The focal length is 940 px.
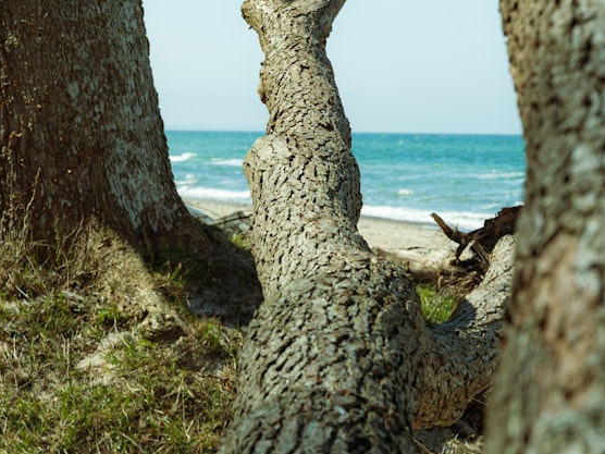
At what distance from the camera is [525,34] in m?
1.72

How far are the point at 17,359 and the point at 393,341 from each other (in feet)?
8.48

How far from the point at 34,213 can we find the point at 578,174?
461 cm

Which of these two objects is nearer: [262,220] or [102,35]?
[262,220]

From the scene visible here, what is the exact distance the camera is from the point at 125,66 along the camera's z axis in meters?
5.68

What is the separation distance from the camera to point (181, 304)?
17.4ft

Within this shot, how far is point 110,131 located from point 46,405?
5.72 ft

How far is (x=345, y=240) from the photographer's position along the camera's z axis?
3769mm

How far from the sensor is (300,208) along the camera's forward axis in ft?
13.4

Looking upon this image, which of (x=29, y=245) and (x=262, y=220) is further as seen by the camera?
(x=29, y=245)

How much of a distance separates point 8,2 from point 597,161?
15.7 ft

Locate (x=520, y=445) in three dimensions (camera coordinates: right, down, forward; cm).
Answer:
(28, 28, 118)

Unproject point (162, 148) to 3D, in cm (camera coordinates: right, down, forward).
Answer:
(-87, -48, 586)

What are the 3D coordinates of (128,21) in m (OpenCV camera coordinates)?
(-1.05, -1.24, 5.74)

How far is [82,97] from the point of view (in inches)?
218

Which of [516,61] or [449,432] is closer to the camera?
[516,61]

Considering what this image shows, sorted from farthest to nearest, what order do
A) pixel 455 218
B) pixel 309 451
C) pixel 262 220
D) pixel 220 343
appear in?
1. pixel 455 218
2. pixel 220 343
3. pixel 262 220
4. pixel 309 451

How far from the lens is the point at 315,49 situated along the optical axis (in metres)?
5.34

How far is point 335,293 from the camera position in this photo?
318 cm

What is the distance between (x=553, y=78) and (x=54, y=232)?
4.42m

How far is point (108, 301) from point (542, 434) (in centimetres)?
440

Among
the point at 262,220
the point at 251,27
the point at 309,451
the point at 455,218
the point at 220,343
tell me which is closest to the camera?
the point at 309,451

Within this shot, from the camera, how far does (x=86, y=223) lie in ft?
18.2
